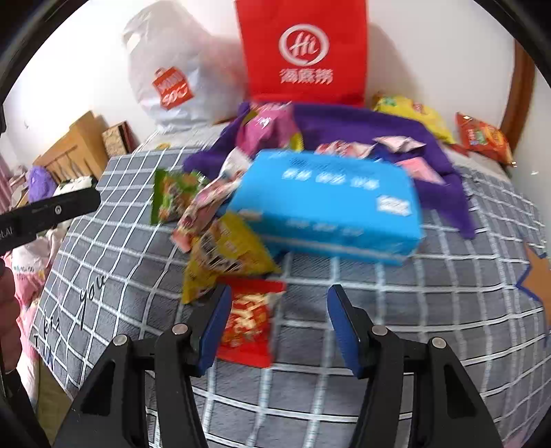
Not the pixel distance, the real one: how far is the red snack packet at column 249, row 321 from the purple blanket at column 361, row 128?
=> 13.9 inches
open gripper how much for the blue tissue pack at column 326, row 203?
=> 3.7 inches
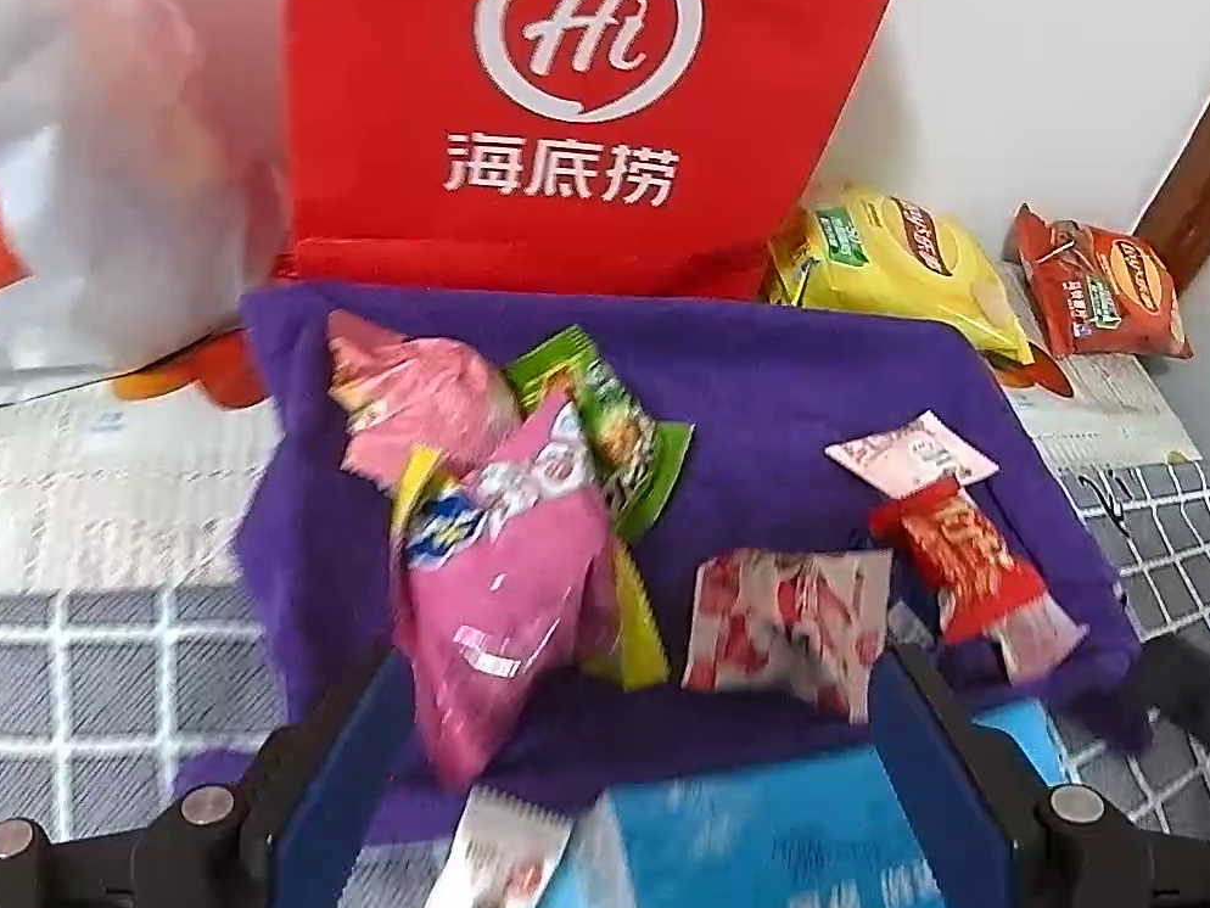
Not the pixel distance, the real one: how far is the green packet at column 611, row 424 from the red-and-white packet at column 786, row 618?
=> 3.6 inches
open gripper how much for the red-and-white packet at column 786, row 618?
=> 2.0 inches
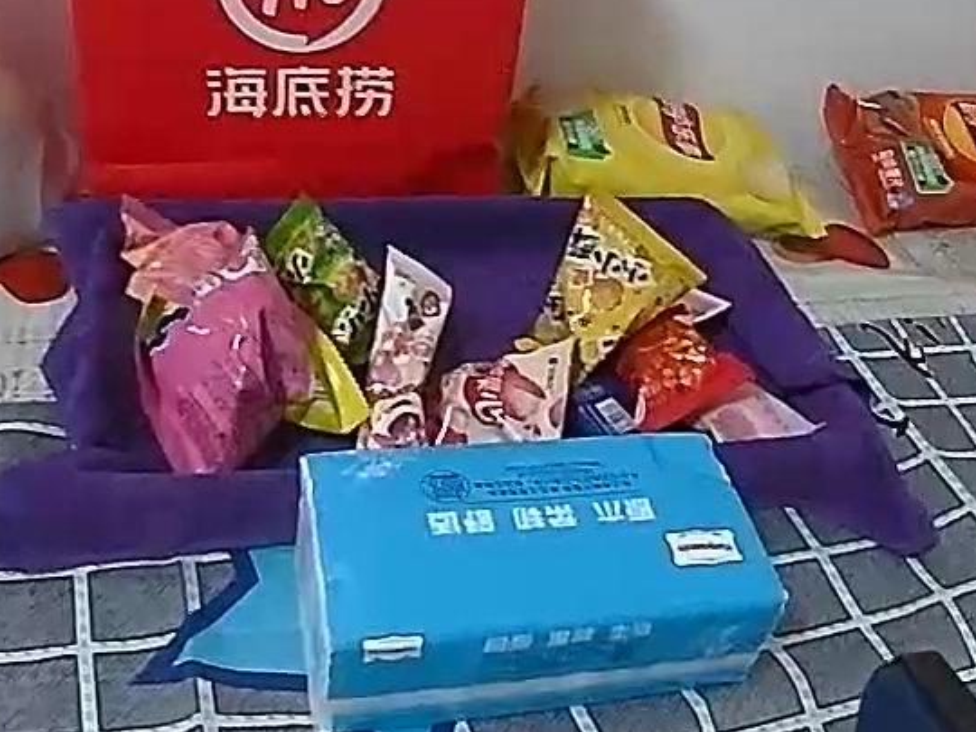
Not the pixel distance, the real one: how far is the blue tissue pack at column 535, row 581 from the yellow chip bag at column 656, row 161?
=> 14.1 inches
